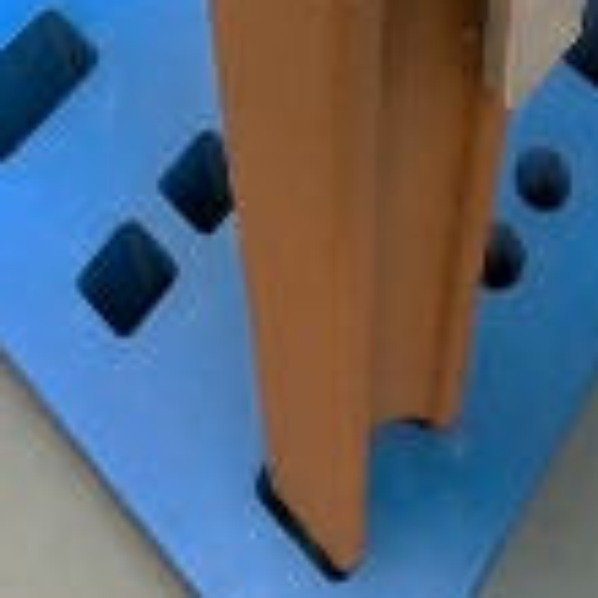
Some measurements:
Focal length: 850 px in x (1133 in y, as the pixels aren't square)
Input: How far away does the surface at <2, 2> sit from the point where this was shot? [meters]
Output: It's about 0.302 m away.
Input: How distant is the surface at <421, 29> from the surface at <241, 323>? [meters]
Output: Roughly 0.124 m.
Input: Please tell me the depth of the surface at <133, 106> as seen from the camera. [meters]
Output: It's roughly 0.283 m from the lens.
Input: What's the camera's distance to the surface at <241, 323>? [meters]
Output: Maybe 0.254 m.
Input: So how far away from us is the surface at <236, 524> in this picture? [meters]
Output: It's roughly 0.234 m from the lens.
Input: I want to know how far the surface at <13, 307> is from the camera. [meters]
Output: The camera is 0.261 m from the surface at <13, 307>.
